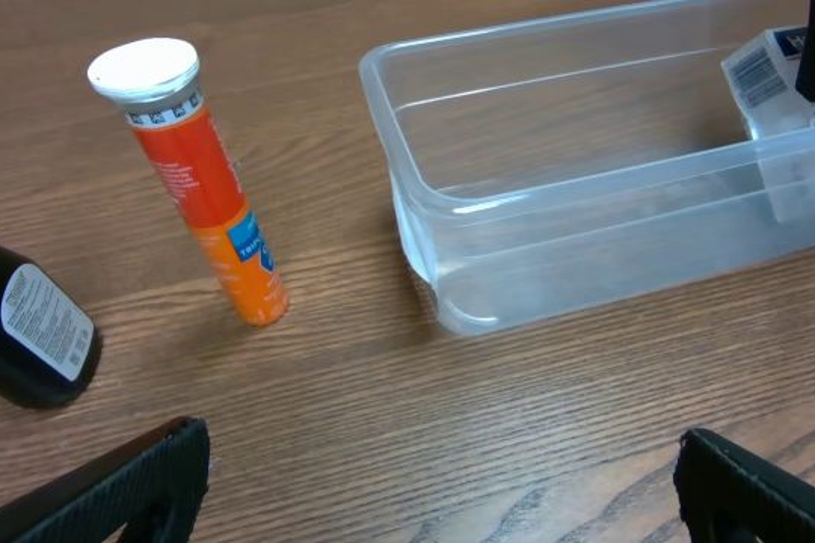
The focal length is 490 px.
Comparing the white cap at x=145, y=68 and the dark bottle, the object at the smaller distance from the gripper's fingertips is the white cap.
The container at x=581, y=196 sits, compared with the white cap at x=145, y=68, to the right in the photo.
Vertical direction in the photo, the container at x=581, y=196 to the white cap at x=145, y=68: up.
